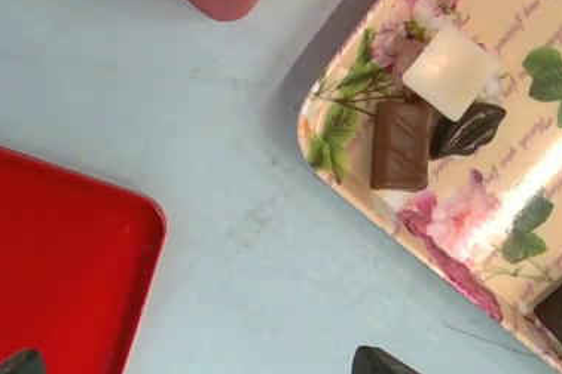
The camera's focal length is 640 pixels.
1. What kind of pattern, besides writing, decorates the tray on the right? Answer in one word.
Floral
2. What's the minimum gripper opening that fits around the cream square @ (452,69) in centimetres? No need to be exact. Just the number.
3
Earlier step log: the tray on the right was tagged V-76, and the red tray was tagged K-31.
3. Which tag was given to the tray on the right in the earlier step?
The tray on the right was tagged V-76.
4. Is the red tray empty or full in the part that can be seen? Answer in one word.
Empty
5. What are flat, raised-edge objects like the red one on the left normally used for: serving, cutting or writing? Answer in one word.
Serving
